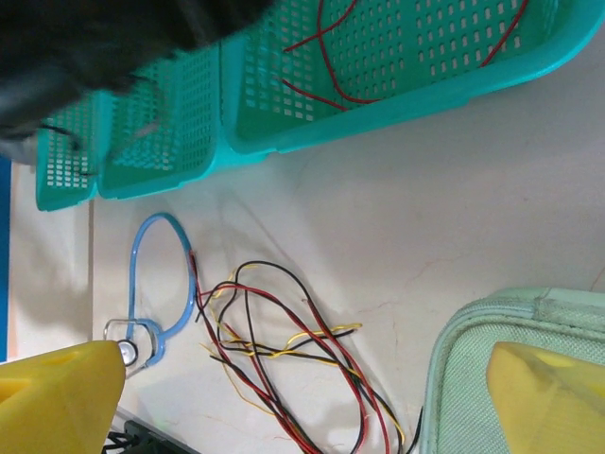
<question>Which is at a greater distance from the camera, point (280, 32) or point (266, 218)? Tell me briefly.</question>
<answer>It would be point (266, 218).</answer>
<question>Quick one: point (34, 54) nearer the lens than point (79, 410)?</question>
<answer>No.</answer>
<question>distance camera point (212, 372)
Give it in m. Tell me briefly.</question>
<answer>0.494 metres.</answer>
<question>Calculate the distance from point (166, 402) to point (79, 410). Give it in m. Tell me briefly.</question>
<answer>Looks like 0.559 metres.</answer>
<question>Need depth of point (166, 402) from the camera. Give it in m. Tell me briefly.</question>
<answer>0.563 metres.</answer>
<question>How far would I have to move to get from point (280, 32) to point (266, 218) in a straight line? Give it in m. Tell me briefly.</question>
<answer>Around 0.196 metres.</answer>
